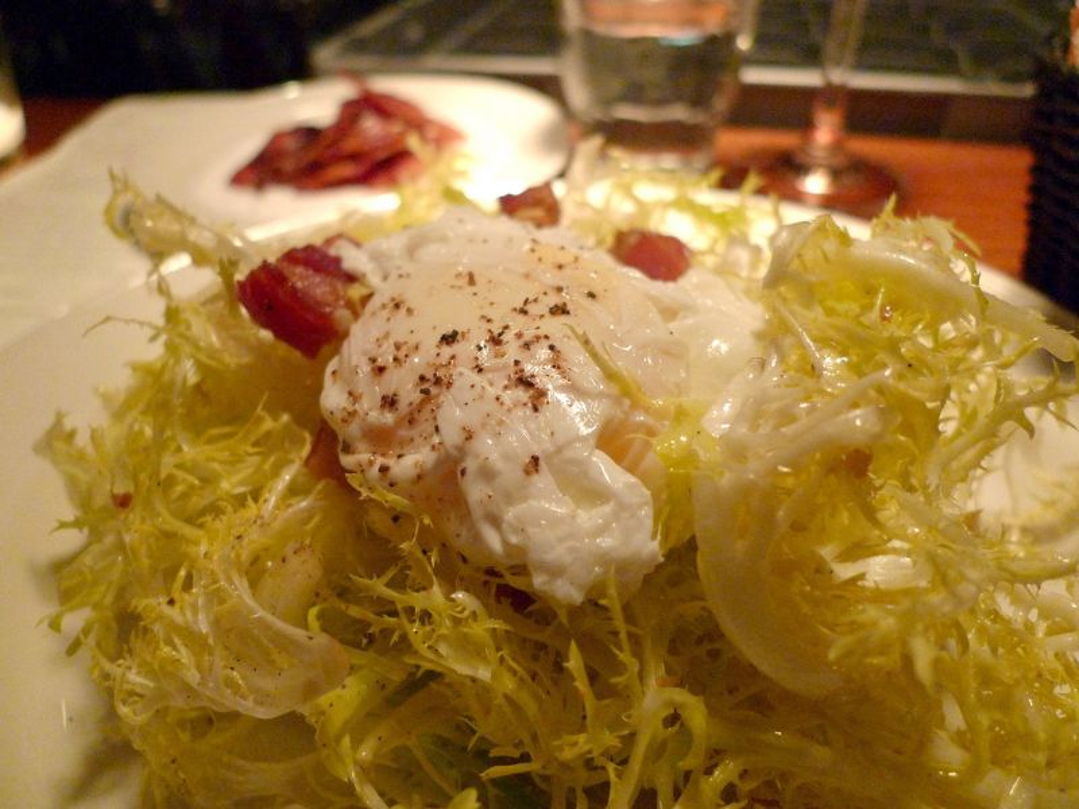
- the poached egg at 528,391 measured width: 67 millimetres
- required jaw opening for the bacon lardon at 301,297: 23 millimetres
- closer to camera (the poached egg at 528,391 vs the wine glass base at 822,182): the poached egg
